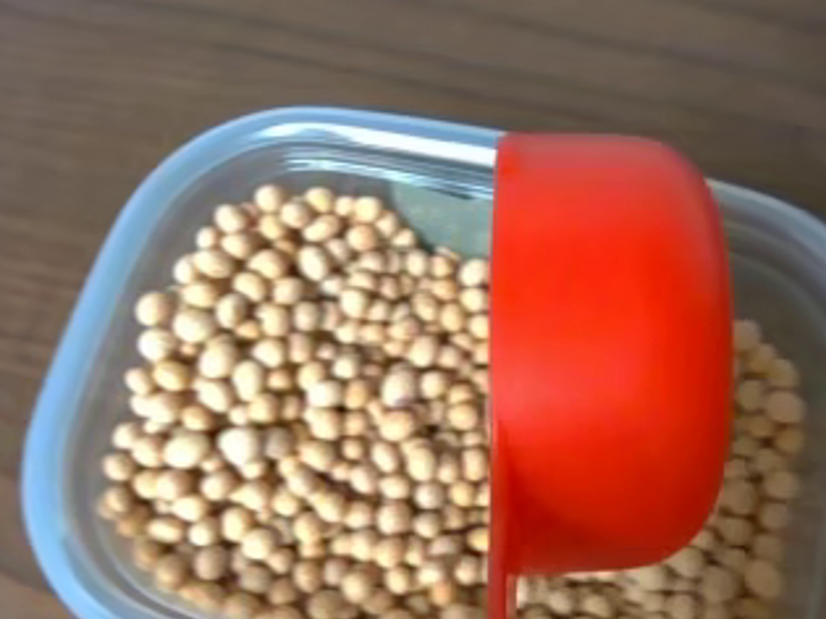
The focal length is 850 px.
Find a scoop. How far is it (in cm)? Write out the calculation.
Location: (612, 284)
Edge pixels: (490, 423), (726, 425)
Apparent size = √((726 − 490)² + (425 − 423)²) = 236 px
True size ≈ 2.8 cm
Distance = focal length × true size ÷ apparent size = 850 × 2.8 ÷ 236 = 10.1 cm
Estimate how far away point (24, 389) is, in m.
0.246
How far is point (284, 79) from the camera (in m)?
0.267
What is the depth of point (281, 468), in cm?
17.5
